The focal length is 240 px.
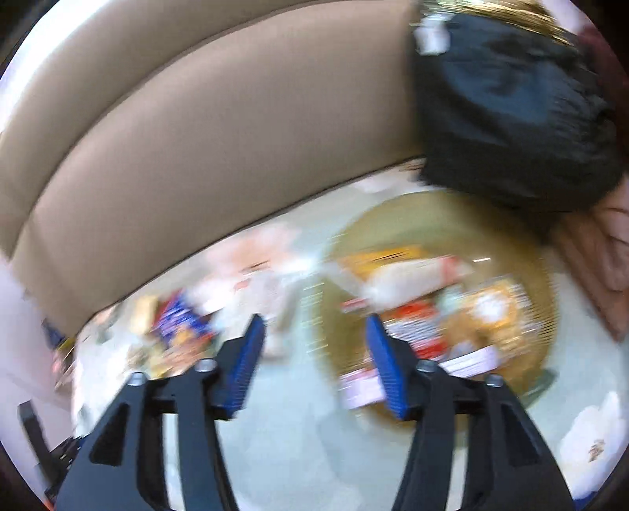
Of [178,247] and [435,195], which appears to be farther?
[178,247]

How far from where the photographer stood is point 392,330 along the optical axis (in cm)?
20.0

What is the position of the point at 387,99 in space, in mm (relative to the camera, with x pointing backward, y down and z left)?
(-340, -275, -125)

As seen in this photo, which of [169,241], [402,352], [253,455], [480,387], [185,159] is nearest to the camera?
[480,387]

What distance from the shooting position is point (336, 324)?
0.794 ft

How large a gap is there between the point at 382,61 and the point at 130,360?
2.244 feet

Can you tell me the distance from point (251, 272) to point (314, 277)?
0.317 feet

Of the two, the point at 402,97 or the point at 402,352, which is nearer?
the point at 402,352

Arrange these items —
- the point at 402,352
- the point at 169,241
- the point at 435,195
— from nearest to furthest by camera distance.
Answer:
the point at 402,352, the point at 435,195, the point at 169,241

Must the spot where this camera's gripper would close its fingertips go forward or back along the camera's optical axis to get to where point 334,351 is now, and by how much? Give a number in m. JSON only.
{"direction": "forward", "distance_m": 0.093}

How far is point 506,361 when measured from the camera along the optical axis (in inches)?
5.87

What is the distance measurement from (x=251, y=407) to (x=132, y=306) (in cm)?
36.9

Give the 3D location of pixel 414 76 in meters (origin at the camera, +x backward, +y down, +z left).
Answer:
(-0.278, -0.287, -0.156)

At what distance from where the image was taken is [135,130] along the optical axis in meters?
0.255

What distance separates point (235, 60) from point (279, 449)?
50.8 centimetres

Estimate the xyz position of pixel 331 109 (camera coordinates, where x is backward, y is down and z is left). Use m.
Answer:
(-0.336, -0.240, -0.027)

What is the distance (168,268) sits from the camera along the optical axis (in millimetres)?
438

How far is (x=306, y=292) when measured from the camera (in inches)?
12.91

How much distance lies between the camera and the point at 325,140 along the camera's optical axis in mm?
373

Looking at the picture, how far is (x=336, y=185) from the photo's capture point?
1.436 feet

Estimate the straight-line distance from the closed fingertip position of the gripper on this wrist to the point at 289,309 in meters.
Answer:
0.196

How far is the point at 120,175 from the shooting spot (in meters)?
0.287

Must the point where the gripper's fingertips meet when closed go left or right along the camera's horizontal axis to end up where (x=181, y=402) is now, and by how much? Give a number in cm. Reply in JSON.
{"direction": "left", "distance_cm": 4.2}

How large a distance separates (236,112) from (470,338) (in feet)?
1.327

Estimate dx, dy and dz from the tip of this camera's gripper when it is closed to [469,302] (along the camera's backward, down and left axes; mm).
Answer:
(-61, 3, -142)

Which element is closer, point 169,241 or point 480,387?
point 480,387

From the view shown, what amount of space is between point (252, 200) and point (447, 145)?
12.79 inches
